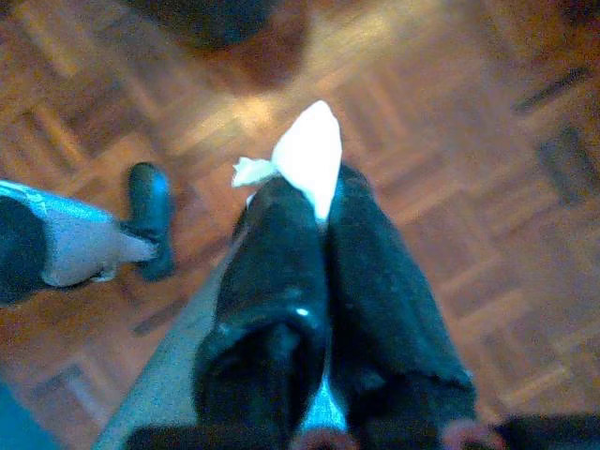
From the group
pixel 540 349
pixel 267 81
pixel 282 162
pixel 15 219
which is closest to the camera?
pixel 282 162

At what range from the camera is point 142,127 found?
2.100 ft

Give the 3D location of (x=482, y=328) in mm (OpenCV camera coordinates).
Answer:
(361, 210, 744)

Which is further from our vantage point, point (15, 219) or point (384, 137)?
point (384, 137)

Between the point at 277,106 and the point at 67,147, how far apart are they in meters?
0.37

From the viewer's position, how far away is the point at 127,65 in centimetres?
61.7

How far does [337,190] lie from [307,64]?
0.61 metres

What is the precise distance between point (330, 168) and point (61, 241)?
1.028 feet

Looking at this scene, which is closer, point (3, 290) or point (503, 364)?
point (3, 290)

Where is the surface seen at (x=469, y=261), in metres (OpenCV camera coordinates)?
(0.322, 0.074, 0.715)

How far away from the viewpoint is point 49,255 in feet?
0.99

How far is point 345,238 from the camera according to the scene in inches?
2.42

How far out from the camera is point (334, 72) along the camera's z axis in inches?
24.91

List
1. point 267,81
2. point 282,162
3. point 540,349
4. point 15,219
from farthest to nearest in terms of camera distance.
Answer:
point 540,349 > point 267,81 > point 15,219 > point 282,162

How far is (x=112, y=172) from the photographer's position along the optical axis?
2.152 ft

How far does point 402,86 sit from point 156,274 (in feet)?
1.74

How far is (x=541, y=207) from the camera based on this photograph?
2.283 ft

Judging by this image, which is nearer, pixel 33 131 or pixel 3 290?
pixel 3 290

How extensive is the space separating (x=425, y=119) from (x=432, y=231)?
0.20 metres

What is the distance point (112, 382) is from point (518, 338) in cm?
81.3

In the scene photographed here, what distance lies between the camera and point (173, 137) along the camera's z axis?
0.65 metres

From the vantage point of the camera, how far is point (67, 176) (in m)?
0.66

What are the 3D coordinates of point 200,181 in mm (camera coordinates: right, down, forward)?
(-174, -72, 664)
